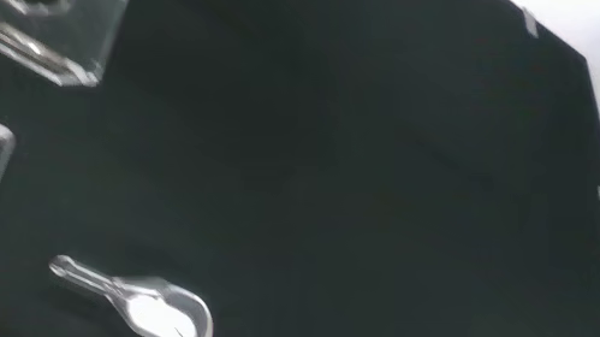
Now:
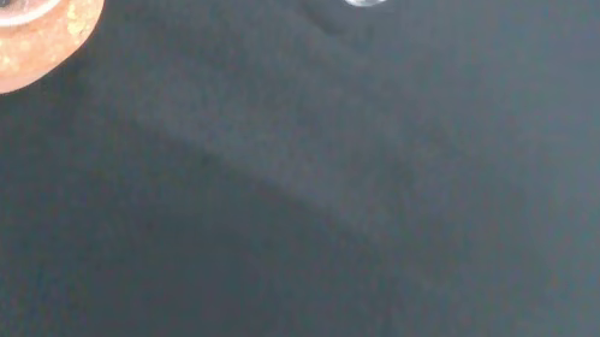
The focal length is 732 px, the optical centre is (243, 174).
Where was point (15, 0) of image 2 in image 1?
out of view
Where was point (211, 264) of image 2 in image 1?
out of view
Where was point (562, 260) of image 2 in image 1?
out of view
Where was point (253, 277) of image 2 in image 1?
out of view
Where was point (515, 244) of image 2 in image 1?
out of view
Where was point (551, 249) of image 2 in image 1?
out of view
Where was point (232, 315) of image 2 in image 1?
out of view
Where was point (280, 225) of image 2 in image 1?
out of view
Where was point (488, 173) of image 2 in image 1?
out of view
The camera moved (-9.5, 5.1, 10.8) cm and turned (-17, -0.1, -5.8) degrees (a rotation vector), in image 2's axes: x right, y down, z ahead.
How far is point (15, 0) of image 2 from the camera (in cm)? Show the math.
Same point in image 1: out of view, so can't triangulate
Depth ≈ 22.4 cm
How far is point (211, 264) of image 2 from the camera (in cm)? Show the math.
Same point in image 1: out of view, so can't triangulate
Depth ≈ 29.5 cm
